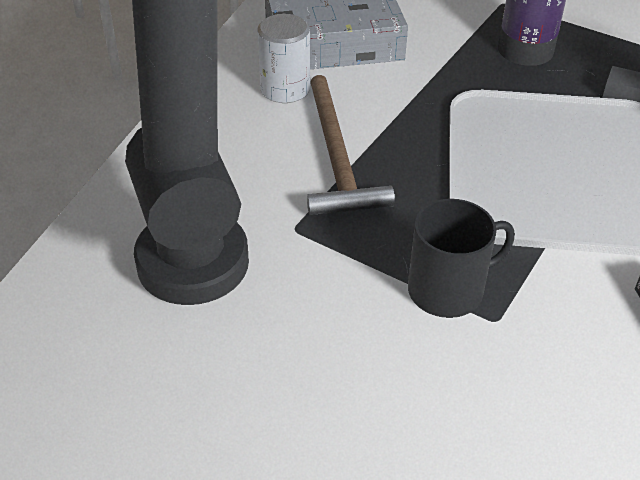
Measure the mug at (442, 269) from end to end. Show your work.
Real span ≈ 13.6 cm
Opposite edges: (420, 308), (478, 206)
Apparent span = √((478 − 420)² + (308 − 206)²) = 117 px
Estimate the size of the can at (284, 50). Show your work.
Real span ≈ 12.5 cm
Opposite edges: (284, 14), (284, 102)
Apparent span = 102 − 14 = 88 px
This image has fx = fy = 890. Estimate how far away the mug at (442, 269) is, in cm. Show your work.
Depth = focal length × real span ÷ apparent span = 890 × 13.6 ÷ 117 = 103.5 cm
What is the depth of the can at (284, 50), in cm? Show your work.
Depth = focal length × real span ÷ apparent span = 890 × 12.5 ÷ 88 = 126.4 cm
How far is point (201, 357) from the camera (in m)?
0.983
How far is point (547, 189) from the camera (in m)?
1.174
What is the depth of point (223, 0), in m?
2.913
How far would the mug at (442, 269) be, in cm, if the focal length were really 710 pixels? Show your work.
Depth = focal length × real span ÷ apparent span = 710 × 13.6 ÷ 117 = 82.5 cm
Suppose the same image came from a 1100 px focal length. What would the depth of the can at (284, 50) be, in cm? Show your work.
Depth = focal length × real span ÷ apparent span = 1100 × 12.5 ÷ 88 = 156.2 cm
